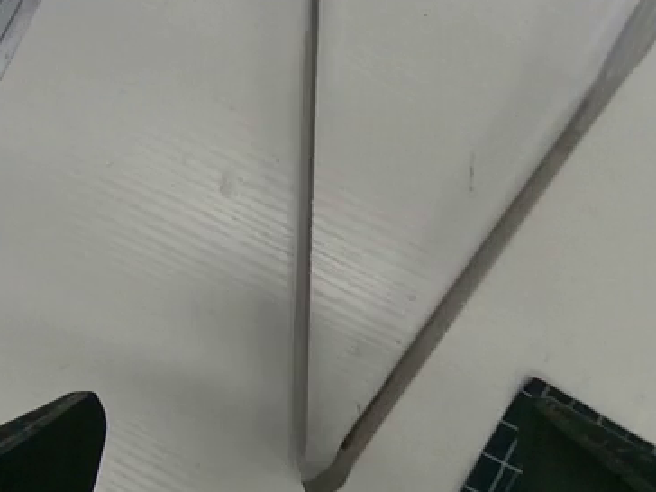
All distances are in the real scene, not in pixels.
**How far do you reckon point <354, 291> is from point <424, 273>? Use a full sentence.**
The straight-line distance between point <354, 291> and point <424, 273> is 3.2 cm.

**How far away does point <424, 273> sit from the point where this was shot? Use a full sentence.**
From the look of it, point <424, 273> is 31.3 cm from the camera.

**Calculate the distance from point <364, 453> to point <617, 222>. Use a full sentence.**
The straight-line distance between point <364, 453> and point <617, 222> is 15.7 cm.

